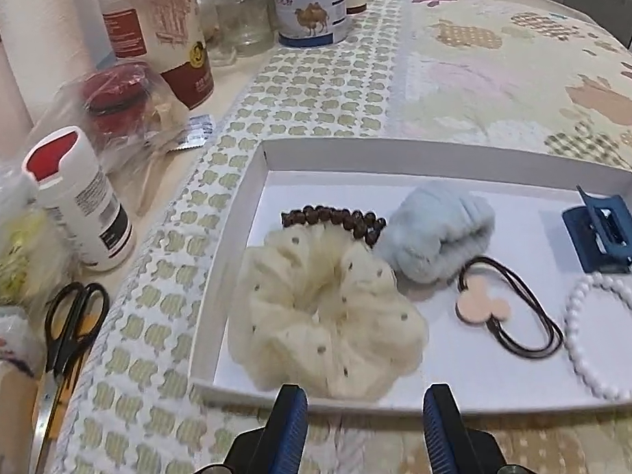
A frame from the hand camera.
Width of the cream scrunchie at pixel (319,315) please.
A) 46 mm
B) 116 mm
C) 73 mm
B
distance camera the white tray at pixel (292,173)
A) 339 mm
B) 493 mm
A
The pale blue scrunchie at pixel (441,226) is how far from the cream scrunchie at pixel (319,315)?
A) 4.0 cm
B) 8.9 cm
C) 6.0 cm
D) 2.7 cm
B
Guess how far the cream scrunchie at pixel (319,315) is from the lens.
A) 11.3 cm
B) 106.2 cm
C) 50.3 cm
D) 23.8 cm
D
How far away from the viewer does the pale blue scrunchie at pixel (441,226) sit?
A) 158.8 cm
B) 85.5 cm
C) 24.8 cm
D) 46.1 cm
C
